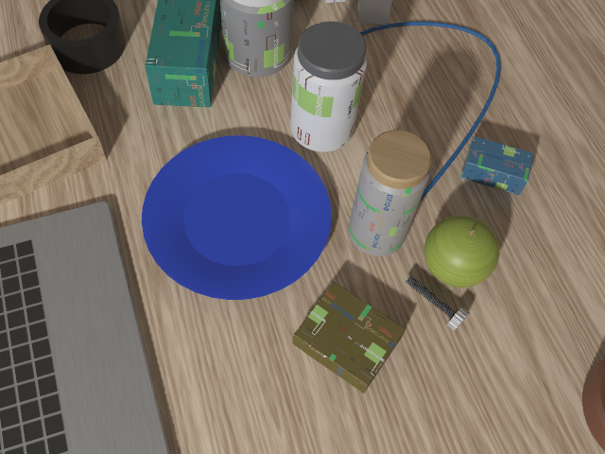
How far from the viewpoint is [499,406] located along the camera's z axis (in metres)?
0.66

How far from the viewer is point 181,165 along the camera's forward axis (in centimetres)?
75.8

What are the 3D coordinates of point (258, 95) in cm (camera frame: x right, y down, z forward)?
(-5.3, -16.0, 83.0)

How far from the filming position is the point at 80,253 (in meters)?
0.70

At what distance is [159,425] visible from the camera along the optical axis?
621 mm

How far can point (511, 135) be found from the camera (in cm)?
81.8

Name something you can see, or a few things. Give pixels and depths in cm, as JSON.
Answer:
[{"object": "box", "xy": [497, 165], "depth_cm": 75.8}, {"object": "tray", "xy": [10, 130], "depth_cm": 78.3}, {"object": "jar", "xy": [388, 192], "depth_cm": 61.8}]

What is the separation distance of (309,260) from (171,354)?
0.17 meters

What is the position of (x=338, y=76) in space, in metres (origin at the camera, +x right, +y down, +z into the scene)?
(0.036, -0.149, 0.680)

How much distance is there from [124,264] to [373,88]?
14.60 inches

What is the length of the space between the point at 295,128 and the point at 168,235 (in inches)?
7.48

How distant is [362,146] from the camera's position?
801 mm

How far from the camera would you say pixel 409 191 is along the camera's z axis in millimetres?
619

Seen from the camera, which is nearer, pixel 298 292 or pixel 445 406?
pixel 445 406

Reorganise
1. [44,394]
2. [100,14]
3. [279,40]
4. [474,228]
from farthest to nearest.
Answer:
[100,14], [279,40], [474,228], [44,394]

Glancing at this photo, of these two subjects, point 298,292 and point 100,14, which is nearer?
point 298,292

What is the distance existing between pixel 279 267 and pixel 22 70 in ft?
1.31

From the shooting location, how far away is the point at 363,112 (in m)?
0.82
